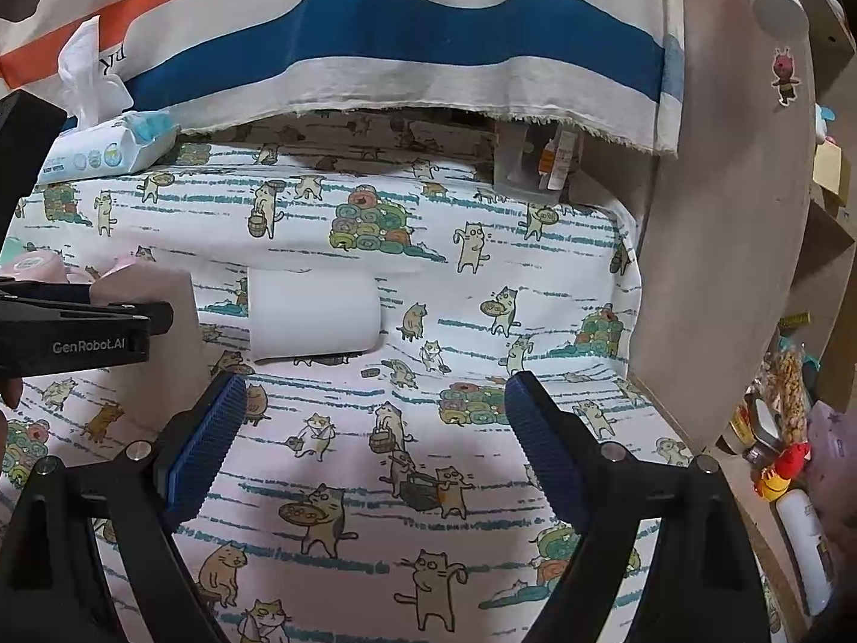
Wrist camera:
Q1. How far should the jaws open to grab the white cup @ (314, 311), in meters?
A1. 0.072 meters

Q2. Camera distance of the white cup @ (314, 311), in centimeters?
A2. 29.3 centimeters

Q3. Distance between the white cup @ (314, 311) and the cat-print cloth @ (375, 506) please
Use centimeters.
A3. 15.9 centimeters

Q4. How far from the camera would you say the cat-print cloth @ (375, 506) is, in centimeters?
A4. 18.5 centimeters

